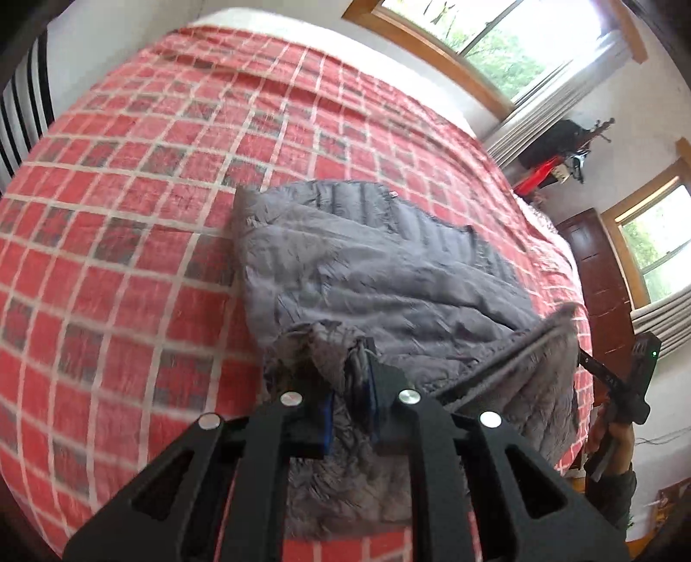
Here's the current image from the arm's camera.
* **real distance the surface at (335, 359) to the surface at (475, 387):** 0.079 meters
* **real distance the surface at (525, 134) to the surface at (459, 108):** 0.596 meters
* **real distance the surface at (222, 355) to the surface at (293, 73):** 0.490 meters
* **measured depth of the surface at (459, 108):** 1.586 meters
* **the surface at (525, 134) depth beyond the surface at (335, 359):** 1.418 meters
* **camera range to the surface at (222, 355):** 0.177 meters
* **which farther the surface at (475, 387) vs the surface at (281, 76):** the surface at (281, 76)
